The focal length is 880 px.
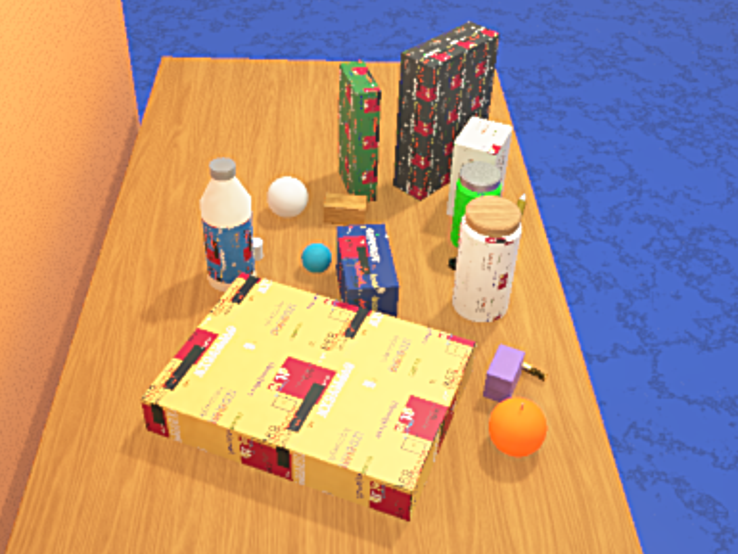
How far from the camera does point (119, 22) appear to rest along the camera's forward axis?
153.2cm

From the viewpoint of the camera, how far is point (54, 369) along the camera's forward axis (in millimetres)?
1201

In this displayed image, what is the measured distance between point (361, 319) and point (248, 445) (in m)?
0.203

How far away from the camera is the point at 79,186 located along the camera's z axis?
130.3 cm

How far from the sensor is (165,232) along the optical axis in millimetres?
1221

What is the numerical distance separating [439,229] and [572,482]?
1.449 ft

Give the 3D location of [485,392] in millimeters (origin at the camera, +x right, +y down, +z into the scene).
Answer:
(134, 131, 1006)

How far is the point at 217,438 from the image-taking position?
36.40 inches

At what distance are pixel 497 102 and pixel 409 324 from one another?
0.641 metres

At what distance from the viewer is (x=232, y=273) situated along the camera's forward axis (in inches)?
43.88

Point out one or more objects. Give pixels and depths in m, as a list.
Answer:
- block (345, 209): 1.228 m
- box (367, 269): 1.062 m
- ball (286, 198): 1.215 m

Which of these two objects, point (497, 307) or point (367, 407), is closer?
point (367, 407)

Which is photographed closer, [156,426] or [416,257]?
[156,426]

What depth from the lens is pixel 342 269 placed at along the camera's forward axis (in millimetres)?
1080

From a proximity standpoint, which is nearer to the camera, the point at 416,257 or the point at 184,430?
the point at 184,430

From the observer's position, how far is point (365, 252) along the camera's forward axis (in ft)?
3.565

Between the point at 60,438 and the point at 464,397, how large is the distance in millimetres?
439

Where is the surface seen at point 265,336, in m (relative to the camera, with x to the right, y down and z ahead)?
(-0.116, 0.066, 1.004)
